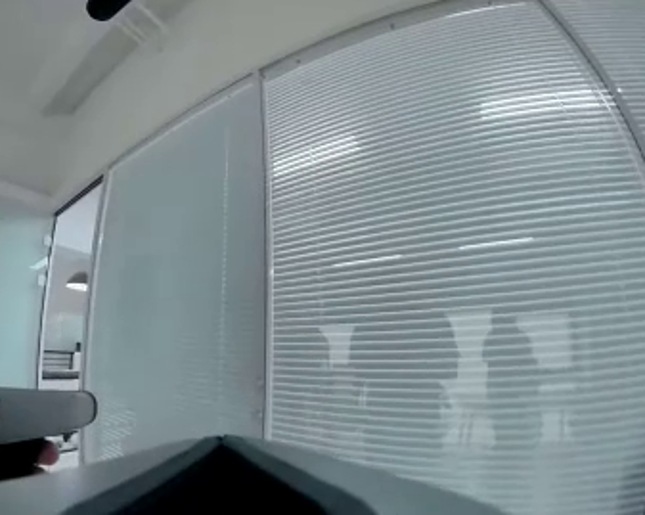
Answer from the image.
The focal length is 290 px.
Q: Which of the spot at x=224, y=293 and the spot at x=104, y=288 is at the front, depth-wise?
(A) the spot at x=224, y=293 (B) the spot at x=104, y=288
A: (A)
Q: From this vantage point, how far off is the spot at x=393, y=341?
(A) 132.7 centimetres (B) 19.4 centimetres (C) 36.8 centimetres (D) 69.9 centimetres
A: (D)
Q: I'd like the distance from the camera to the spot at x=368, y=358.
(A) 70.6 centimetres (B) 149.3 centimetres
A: (A)
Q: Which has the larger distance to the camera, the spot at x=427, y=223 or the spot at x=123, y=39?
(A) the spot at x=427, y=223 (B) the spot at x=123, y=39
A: (B)
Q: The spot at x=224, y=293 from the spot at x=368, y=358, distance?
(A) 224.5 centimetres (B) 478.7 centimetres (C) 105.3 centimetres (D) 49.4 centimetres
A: (D)
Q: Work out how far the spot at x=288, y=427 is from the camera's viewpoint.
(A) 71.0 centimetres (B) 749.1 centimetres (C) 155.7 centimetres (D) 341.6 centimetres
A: (A)
